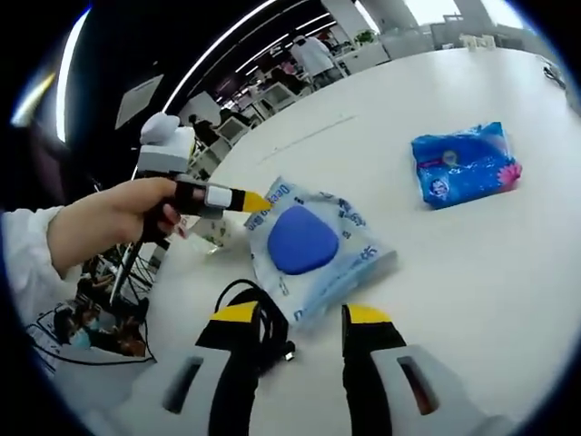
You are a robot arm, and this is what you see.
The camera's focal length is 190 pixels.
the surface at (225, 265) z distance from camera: 30 cm
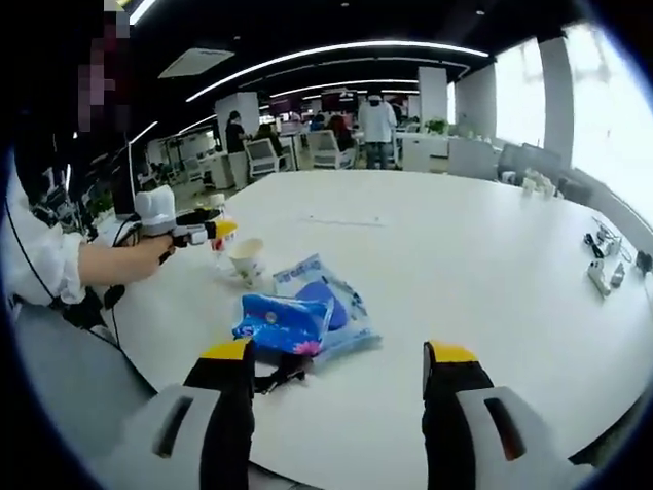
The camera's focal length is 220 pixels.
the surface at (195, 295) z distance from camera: 41 cm
